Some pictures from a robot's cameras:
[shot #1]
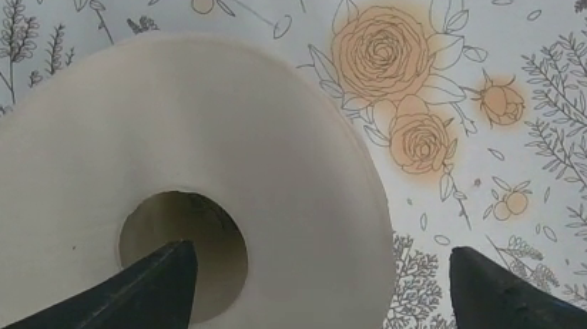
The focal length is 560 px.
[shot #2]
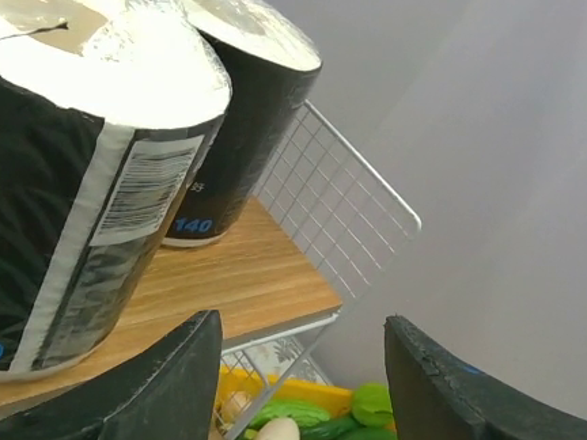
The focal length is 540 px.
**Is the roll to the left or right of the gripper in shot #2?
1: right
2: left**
2

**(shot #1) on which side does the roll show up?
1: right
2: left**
2

